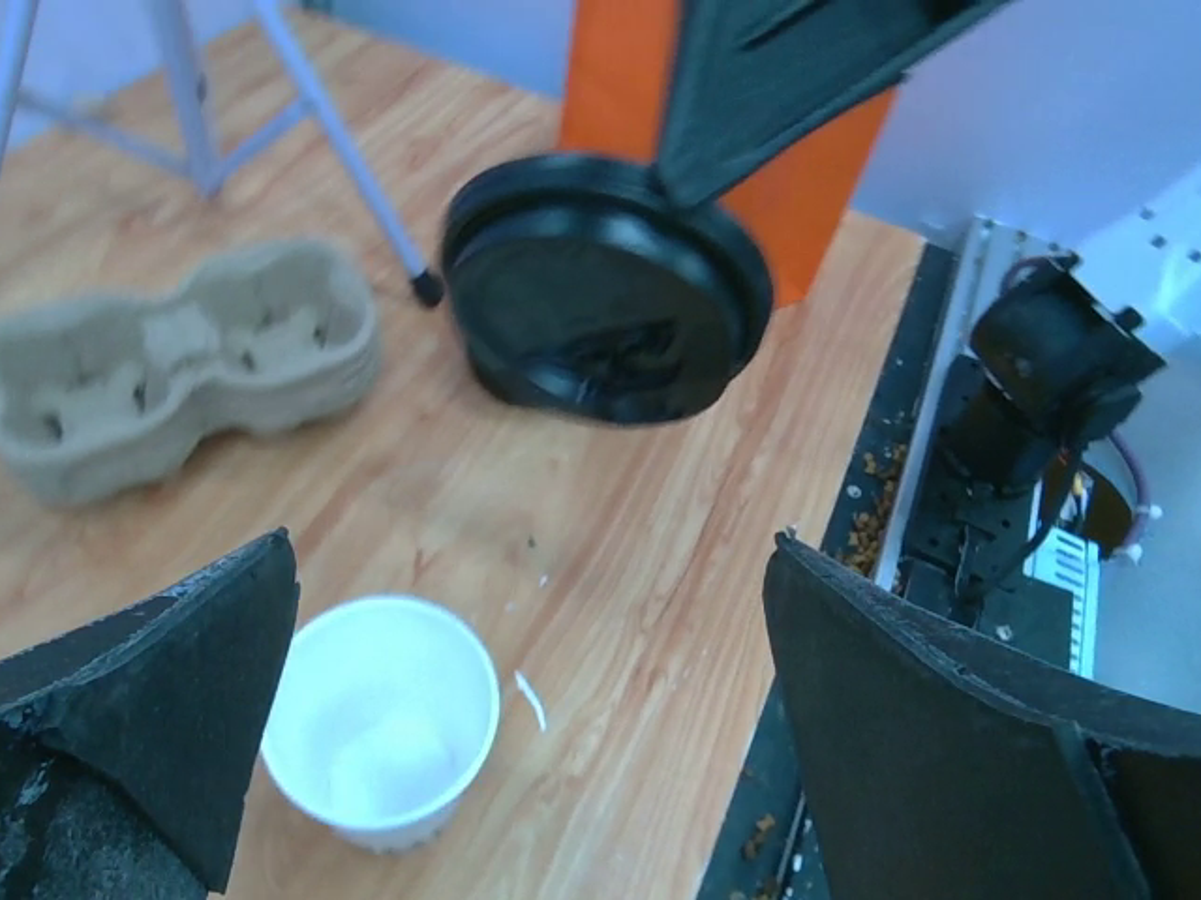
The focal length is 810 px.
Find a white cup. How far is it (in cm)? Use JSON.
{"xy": [387, 694], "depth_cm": 37.4}
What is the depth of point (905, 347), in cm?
62.9
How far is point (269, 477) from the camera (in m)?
0.49
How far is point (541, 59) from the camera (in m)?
0.82
